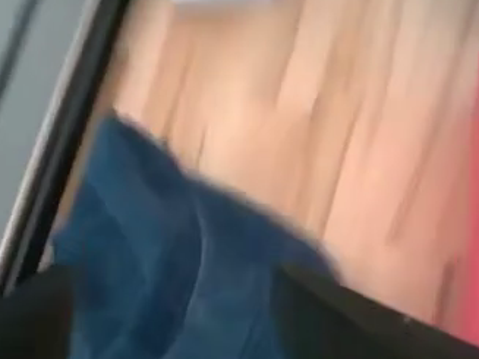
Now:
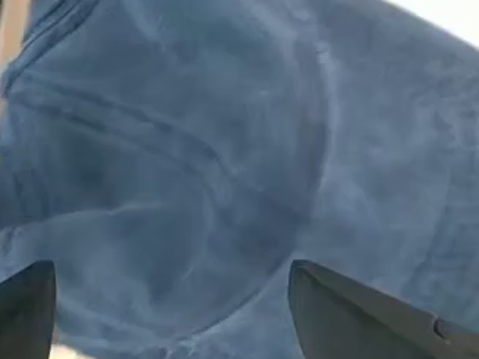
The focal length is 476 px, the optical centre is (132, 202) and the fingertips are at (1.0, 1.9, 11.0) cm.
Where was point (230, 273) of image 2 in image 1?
[135, 352]
